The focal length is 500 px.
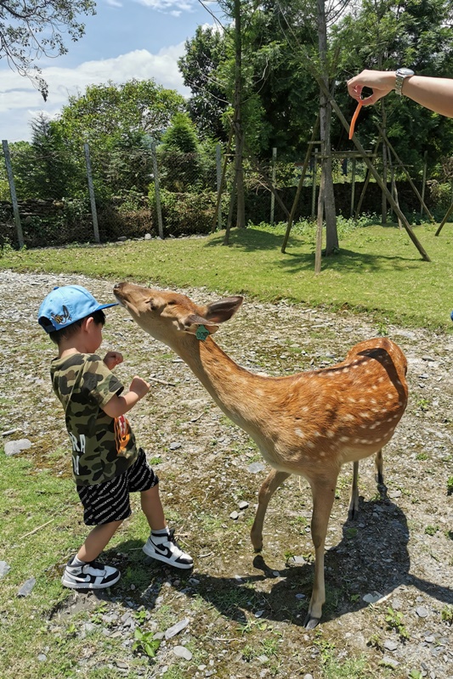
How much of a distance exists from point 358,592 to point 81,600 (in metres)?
1.59

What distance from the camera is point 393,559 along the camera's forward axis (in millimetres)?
3152

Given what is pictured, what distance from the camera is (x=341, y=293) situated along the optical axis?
28.4 ft

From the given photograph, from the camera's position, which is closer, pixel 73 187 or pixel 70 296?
pixel 70 296

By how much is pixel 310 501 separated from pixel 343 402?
1102 mm

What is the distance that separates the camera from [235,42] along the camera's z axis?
46.6ft

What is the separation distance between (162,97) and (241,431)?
39935mm

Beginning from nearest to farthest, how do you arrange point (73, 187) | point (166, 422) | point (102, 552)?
point (102, 552) < point (166, 422) < point (73, 187)

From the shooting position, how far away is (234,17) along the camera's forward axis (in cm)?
1402

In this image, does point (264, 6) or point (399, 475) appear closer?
point (399, 475)

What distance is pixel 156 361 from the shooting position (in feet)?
20.5

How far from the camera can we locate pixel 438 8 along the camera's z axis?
72.2ft

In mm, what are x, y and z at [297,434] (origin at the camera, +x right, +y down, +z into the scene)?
(392, 525, 2756)

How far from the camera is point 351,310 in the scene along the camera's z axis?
7.81m

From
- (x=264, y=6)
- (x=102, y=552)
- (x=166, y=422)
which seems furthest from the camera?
(x=264, y=6)

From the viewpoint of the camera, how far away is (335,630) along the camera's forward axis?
2666mm

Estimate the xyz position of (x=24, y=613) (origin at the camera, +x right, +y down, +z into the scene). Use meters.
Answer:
(-1.11, 1.50, 2.75)

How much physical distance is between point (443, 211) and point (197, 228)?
39.8 ft

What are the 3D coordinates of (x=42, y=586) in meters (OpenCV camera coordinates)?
(-1.07, 1.44, 2.92)

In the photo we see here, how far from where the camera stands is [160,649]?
2.57 metres

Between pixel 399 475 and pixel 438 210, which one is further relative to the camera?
pixel 438 210

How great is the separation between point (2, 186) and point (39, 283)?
7.90 metres

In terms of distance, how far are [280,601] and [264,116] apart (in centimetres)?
2280
